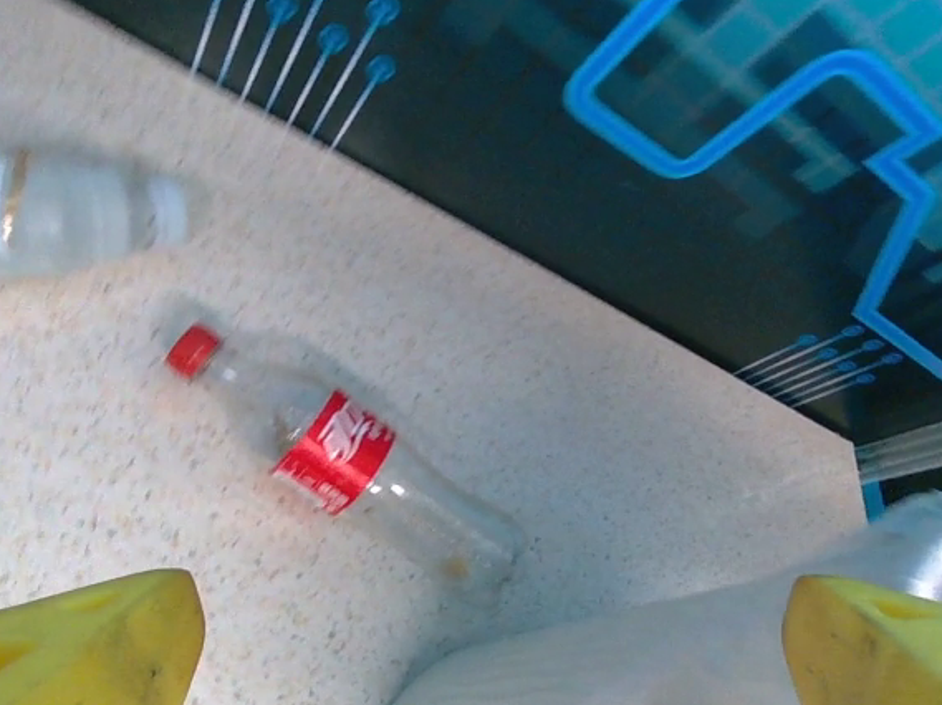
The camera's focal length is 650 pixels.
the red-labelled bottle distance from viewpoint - 0.355 m
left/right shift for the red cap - left: 0.162 m
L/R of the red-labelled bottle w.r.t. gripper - left
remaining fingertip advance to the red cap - 0.243 m
